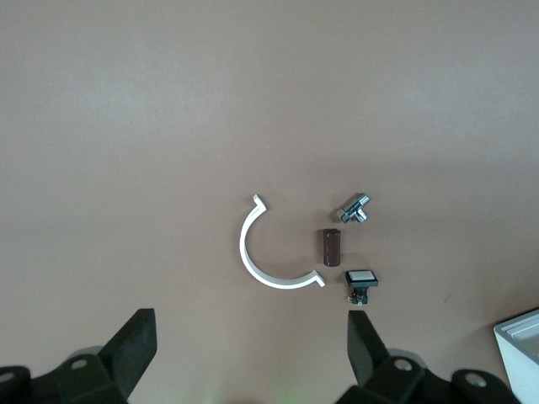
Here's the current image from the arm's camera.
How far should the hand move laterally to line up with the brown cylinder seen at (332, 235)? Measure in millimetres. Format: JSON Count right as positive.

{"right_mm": 111}

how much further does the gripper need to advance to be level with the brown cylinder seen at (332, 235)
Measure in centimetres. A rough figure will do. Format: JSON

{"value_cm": 38}

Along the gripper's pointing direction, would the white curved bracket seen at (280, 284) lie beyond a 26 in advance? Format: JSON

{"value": false}

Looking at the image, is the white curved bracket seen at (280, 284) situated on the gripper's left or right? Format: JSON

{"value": "right"}

